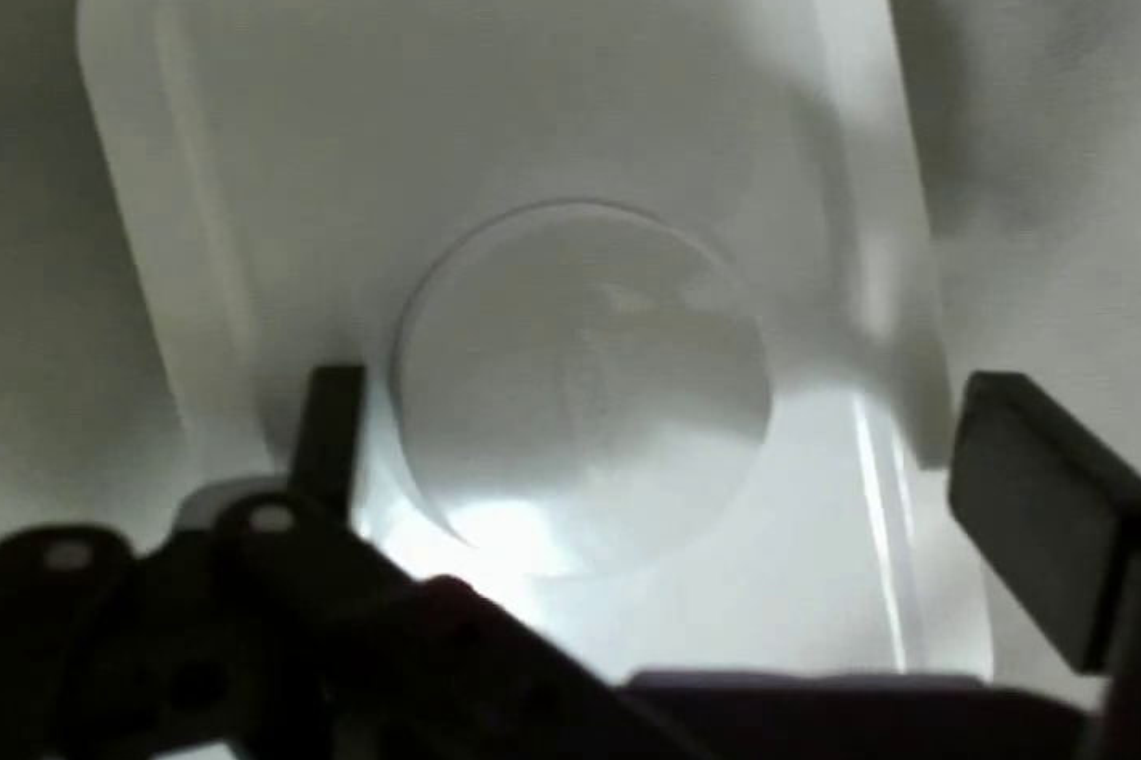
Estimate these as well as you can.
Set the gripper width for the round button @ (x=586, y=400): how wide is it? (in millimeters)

roughly 51 millimeters

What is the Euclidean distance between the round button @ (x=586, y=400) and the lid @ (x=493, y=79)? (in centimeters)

approx 4.5 centimeters

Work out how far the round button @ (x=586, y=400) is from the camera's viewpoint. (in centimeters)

Around 16.2 centimeters.

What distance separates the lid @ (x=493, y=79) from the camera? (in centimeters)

Roughly 15.4 centimeters from the viewpoint.

